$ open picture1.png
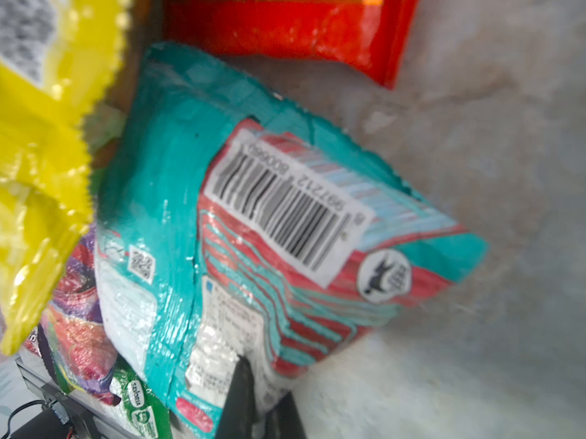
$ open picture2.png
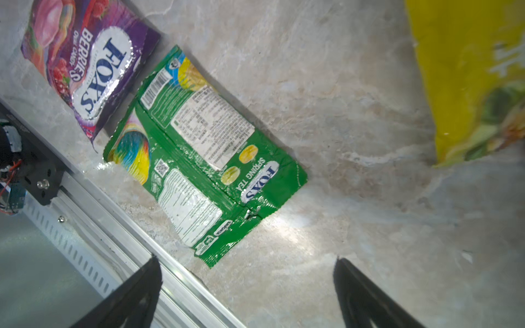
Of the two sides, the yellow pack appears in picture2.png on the right.
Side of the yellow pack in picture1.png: left.
